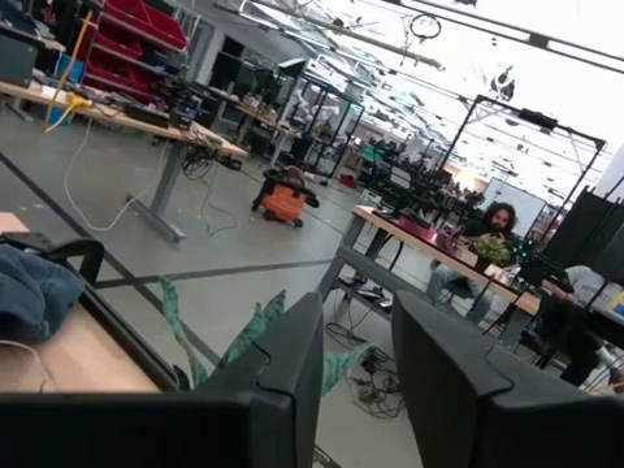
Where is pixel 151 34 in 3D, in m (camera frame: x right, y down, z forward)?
(-1.780, -2.211, 4.645)

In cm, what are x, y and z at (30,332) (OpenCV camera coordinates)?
(-32.4, 11.3, 47.9)

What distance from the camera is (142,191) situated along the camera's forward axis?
11.816 feet

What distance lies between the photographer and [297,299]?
301.9cm

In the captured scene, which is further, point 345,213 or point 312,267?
point 345,213

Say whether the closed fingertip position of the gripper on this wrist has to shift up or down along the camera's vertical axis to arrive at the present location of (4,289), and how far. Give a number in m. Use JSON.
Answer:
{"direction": "down", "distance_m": 0.041}

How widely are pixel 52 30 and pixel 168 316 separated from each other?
471.2cm

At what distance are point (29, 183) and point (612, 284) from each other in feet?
11.723

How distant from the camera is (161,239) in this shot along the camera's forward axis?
291.2 cm

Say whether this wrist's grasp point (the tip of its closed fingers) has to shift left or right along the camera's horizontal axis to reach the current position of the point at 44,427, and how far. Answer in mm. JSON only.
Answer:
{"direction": "left", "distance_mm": 34}

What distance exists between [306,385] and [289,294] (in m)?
2.992

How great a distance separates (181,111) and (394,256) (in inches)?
75.49

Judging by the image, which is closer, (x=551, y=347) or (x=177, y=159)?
(x=551, y=347)

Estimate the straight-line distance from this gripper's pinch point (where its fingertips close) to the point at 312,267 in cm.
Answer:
363.0

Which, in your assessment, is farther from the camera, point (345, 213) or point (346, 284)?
point (345, 213)

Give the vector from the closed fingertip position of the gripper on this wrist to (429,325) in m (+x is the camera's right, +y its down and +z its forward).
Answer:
(0.012, -0.001, -0.027)

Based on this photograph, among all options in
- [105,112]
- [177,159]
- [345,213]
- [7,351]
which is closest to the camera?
[7,351]

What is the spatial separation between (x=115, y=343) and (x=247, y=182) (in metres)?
4.914

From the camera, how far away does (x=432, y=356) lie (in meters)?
0.076

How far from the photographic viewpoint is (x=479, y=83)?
183.21 inches

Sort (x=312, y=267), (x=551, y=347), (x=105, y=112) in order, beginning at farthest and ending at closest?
(x=312, y=267), (x=551, y=347), (x=105, y=112)

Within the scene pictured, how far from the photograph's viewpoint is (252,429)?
38 millimetres

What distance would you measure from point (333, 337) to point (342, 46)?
3916 mm

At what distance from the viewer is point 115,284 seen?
86.76 inches

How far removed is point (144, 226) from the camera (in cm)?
299.2

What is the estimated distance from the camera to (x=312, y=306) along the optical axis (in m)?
0.096

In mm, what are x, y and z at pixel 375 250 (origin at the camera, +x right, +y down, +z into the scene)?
(472, 122, 3151)
